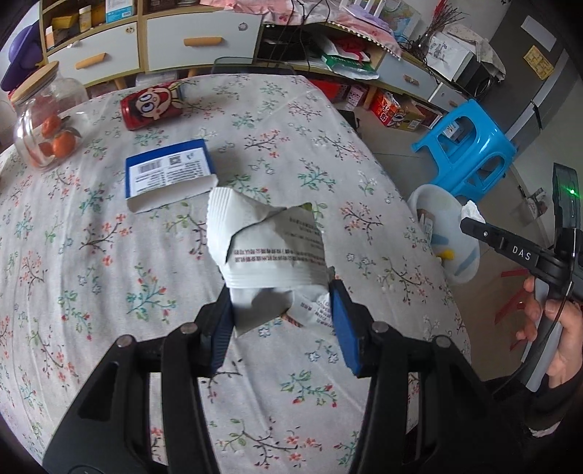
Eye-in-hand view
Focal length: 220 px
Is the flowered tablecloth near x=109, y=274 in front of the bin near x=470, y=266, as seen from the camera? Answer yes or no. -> yes
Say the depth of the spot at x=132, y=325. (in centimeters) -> 14 cm
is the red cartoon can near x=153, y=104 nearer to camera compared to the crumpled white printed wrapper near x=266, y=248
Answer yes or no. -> no
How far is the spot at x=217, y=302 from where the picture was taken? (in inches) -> 4 in
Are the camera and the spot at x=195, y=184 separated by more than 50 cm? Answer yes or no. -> no
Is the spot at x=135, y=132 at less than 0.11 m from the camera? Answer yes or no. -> no
